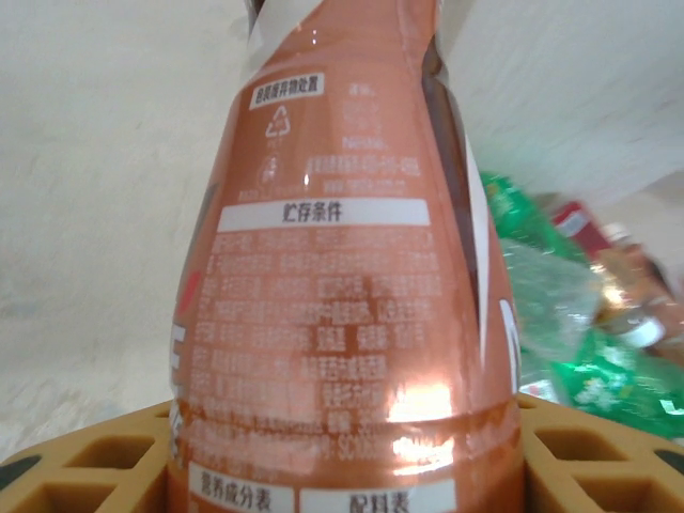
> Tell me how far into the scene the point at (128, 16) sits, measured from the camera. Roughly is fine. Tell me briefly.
The point at (128, 16) sits about 379 millimetres away.
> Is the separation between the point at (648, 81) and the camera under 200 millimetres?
no
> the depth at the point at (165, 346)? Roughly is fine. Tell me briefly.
That's 268 millimetres.
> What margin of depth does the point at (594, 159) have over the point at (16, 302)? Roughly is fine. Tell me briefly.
54 millimetres more distance.
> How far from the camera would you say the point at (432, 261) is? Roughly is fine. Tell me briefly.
Maybe 60 millimetres.
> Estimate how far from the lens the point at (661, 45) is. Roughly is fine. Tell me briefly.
It's roughly 232 millimetres from the lens.
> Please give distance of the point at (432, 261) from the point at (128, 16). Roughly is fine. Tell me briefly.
Approximately 439 millimetres.
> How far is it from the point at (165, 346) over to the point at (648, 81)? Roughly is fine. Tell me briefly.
It comes to 342 millimetres.
